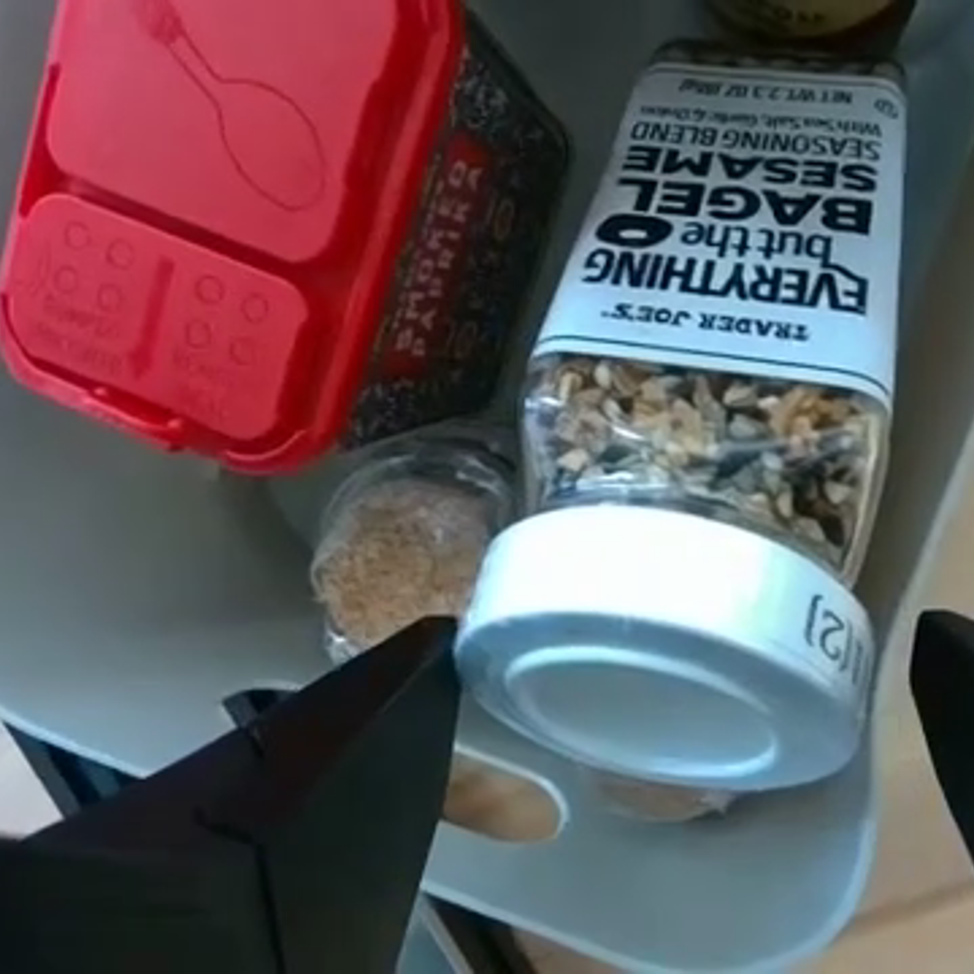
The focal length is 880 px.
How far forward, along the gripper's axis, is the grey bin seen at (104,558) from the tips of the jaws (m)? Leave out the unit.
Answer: 0.037
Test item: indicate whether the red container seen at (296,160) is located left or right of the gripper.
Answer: left
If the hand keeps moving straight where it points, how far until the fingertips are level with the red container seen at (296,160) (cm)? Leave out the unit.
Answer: 1.2
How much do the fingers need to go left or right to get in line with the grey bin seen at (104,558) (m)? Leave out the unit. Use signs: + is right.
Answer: -0.095
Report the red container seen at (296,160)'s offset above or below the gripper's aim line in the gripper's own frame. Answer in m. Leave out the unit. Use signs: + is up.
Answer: 0.057
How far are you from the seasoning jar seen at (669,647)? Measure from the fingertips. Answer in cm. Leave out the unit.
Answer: 2.5
